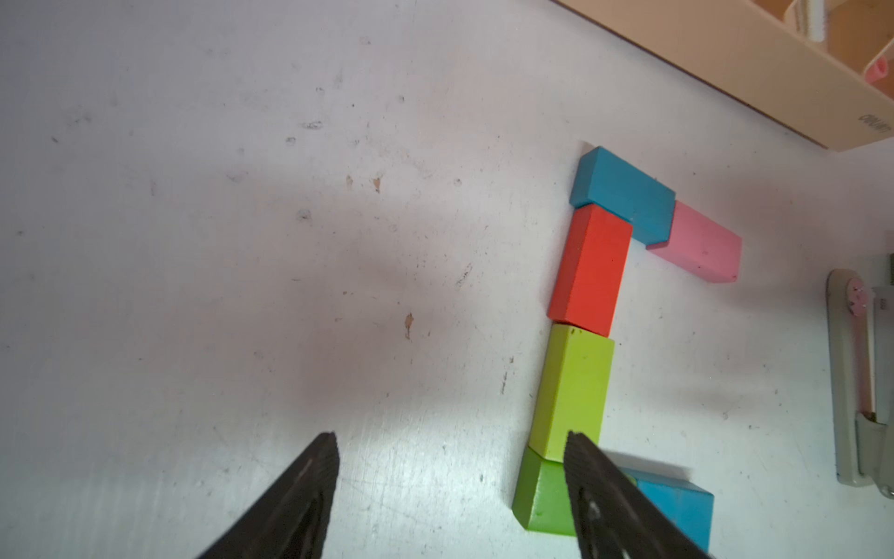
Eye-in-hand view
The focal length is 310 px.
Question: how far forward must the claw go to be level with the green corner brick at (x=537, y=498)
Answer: 0.021 m

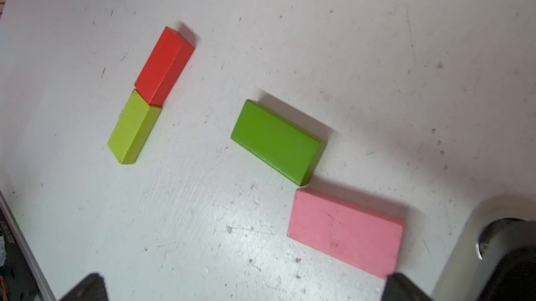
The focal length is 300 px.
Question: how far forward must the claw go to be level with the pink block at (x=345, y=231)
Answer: 0.063 m

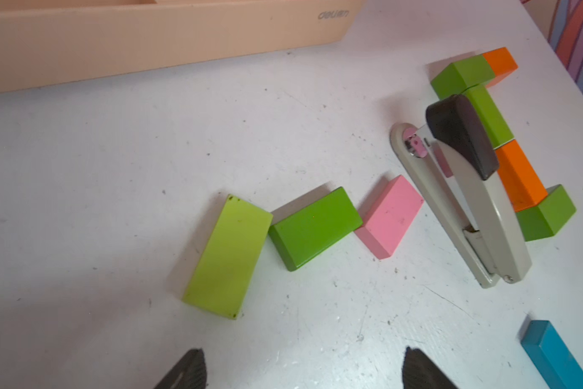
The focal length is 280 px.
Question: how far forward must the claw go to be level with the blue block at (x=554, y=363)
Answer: 0.085 m

